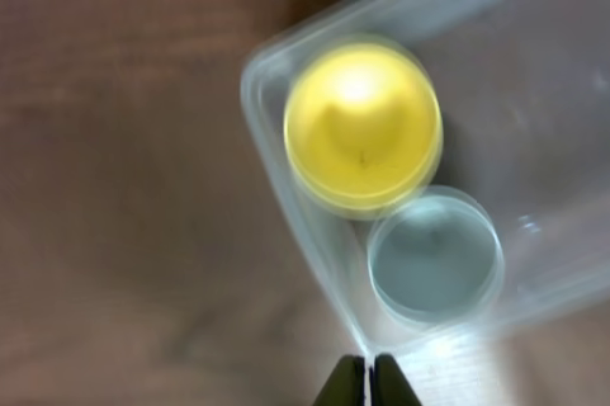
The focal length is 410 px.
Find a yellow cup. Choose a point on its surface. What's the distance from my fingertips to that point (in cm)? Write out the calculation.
Where the fingertips would meet: at (359, 378), depth ≈ 9.5 cm
Yellow cup: at (364, 157), depth ≈ 24.3 cm
Forward = object depth − fingertip depth = 24.3 − 9.5 = 14.8 cm
Right of the fingertips ≈ 0.2 cm
Down from the fingertips ≈ -7.7 cm
Total distance = √(forward² + right² + down²) = √(14.8² + 0.2² + (-7.7)²) = 16.7 cm
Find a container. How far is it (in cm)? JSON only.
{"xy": [599, 90], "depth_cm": 30.4}
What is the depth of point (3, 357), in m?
0.362
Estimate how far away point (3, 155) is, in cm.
31.7
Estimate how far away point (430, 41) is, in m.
0.295
